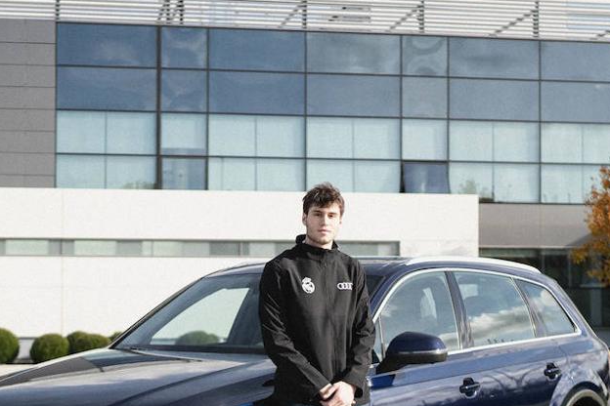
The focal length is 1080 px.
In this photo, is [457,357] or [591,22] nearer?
[457,357]

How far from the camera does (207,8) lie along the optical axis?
32.1m

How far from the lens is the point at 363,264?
643cm

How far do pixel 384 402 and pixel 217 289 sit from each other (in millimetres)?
1372

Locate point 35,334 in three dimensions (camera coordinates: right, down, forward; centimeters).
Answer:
(-691, 337, 2733)

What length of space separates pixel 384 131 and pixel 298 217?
492 cm

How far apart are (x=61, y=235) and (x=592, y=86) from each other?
1691 centimetres

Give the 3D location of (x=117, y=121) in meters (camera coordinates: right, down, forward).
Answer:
(-5.33, -2.32, 30.72)

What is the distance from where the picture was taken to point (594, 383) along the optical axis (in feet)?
24.4

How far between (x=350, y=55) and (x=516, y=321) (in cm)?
2576

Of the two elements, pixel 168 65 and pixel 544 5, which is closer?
pixel 168 65

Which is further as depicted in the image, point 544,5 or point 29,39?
point 544,5

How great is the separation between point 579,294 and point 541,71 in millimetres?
6872

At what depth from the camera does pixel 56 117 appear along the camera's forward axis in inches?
1192

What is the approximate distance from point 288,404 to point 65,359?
1.86m

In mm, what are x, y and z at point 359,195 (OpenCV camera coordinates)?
(1474, -192, 29774)

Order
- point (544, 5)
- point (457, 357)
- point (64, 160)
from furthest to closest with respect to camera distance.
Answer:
point (544, 5), point (64, 160), point (457, 357)

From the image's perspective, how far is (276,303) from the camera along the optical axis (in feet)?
16.1

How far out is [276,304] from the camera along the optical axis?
491cm

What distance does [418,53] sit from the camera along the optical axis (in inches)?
1293

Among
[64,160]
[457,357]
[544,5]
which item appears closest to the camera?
[457,357]

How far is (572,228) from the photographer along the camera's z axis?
33.2m

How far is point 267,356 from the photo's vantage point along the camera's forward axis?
18.1 feet
